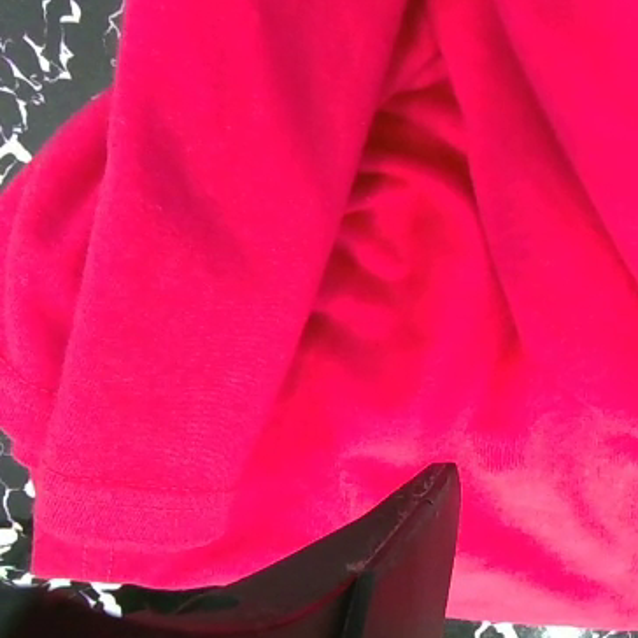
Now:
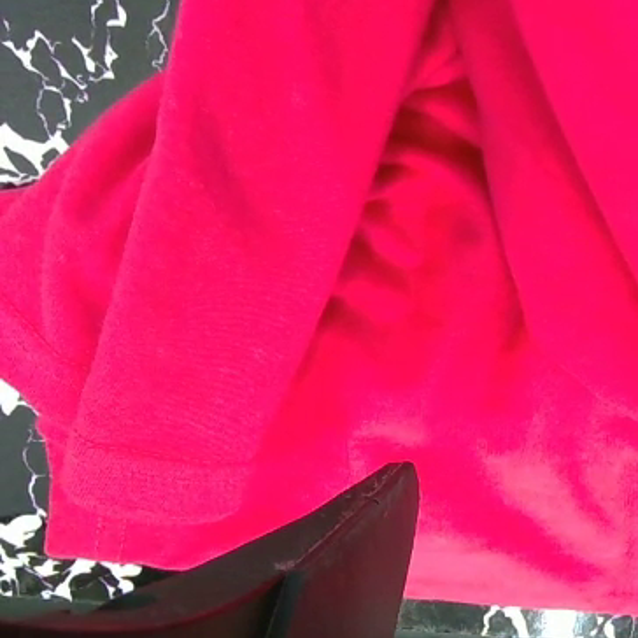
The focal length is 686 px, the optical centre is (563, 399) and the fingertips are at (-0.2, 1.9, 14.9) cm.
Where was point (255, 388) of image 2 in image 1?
[233, 412]
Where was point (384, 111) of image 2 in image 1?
[359, 118]
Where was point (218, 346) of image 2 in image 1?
[190, 371]
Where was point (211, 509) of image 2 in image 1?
[195, 536]
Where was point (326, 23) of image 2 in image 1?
[289, 26]
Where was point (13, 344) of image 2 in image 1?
out of view
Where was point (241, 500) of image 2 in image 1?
[225, 526]
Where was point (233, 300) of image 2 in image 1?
[204, 324]
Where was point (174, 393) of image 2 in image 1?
[146, 421]
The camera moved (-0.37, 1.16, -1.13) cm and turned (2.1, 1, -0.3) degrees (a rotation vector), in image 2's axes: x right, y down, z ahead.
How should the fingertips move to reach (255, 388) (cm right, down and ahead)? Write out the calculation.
Same point in image 1: (233, 412)
Lens distortion: small
Corrected for the turn = (233, 412) rotated by (-2.1, -1, 0.3) degrees = (218, 436)
Shift in y = 436 - 388 = 48 px
Pixels from centre = 436 - 399 = 37 px
Depth = (focal length * move down - pixels from centre * move ahead) / shift = (686 * 1.16 - 37 * (-1.13)) / 48 = (795.76 - (-41.81)) / 48 = 837.57 / 48 = 17.4 cm
Right of the camera = (x - centre x) * depth / focal length = (255 - 563) * 17.4 / 686 = -7.8 cm
Down from the camera = (y - centre y) * depth / focal length = (388 - 399) * 17.4 / 686 = -0.3 cm
From the fingertips = (right, down, depth) - fingertips = (-7.8, -0.3, 17.4) - (-0.2, 1.9, 14.9) = (-7.6, -2.2, 2.5) cm
If I closed now, would that point be between the fingertips? no
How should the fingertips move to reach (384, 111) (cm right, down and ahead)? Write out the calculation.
Same point in image 1: (359, 118)
Lens distortion: small
Corrected for the turn = (359, 118) rotated by (-2.1, -1, 0.3) degrees = (350, 144)
Shift in x = 350 - 384 = -34 px
Pixels from centre = 350 - 563 = -213 px
Depth = (focal length * move right - pixels from centre * move ahead) / shift = (686 * (-0.37) - (-213) * (-1.13)) / (-34) = (-253.82 - 240.69) / (-34) = -494.51 / (-34) = 14.5 cm
Right of the camera = (x - centre x) * depth / focal length = (384 - 563) * 14.5 / 686 = -3.8 cm
Down from the camera = (y - centre y) * depth / focal length = (111 - 399) * 14.5 / 686 = -6.1 cm
From the fingertips = (right, down, depth) - fingertips = (-3.8, -6.1, 14.5) - (-0.2, 1.9, 14.9) = (-3.6, -8.0, -0.4) cm
If I closed now, would that point be between the fingertips? no
